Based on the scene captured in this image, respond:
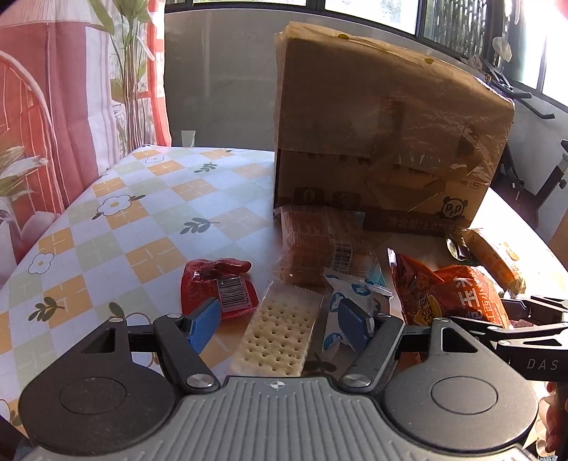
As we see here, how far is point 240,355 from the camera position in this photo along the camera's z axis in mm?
169

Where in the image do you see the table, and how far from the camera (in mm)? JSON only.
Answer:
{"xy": [142, 213], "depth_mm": 320}

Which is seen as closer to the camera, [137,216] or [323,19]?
[137,216]

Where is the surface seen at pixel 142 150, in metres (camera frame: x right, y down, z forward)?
(-0.300, -0.199, 0.508)

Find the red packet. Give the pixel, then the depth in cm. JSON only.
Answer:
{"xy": [220, 287], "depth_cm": 22.2}

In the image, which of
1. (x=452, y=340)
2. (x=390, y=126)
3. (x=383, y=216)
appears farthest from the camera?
(x=383, y=216)

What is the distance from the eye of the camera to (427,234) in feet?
1.07

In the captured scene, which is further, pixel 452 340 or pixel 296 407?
pixel 452 340

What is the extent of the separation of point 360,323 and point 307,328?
9.2cm

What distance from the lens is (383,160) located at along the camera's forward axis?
0.26 meters

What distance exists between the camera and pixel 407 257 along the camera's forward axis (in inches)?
8.06

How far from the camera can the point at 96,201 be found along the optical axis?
33.8cm

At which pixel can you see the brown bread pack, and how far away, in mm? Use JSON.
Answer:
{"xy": [320, 245], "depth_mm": 229}

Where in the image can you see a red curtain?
(43, 106)

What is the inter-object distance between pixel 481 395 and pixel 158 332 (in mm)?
103

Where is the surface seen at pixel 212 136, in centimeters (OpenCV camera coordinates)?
(-38.2, -59.8, 141.7)

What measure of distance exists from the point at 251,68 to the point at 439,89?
1.29 meters

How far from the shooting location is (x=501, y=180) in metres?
1.12

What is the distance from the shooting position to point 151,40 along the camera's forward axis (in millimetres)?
513

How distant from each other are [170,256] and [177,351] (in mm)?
209

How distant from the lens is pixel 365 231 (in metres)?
0.33

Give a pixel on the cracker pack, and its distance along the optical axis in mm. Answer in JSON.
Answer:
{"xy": [280, 333], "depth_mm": 186}
